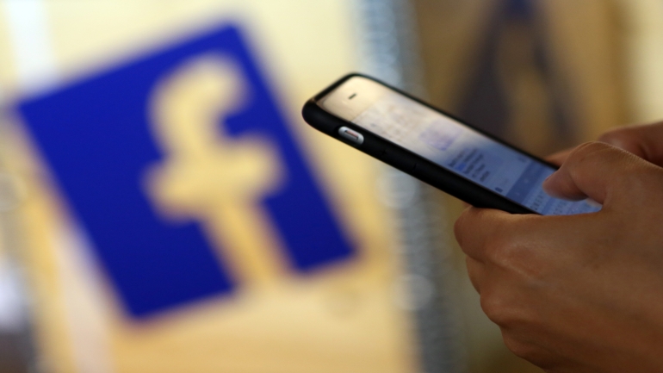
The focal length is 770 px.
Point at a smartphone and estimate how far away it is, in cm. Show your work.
Location: (436, 146)
Opposite edges: (318, 95), (594, 211)
Size in the image = sqrt((594 - 318)**2 + (211 - 95)**2) = 299 px
Actual size ~ 11.3 cm
Depth = focal length * actual size / size in the image = 770 * 11.3 / 299 = 29.1 cm
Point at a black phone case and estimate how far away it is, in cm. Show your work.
Location: (412, 158)
Opposite edges: (306, 104), (536, 213)
Size in the image = sqrt((536 - 306)**2 + (213 - 104)**2) = 255 px
Actual size ~ 9.1 cm
Depth = focal length * actual size / size in the image = 770 * 9.1 / 255 = 27.5 cm
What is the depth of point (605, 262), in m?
0.216
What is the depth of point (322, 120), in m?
0.279
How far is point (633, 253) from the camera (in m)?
0.214
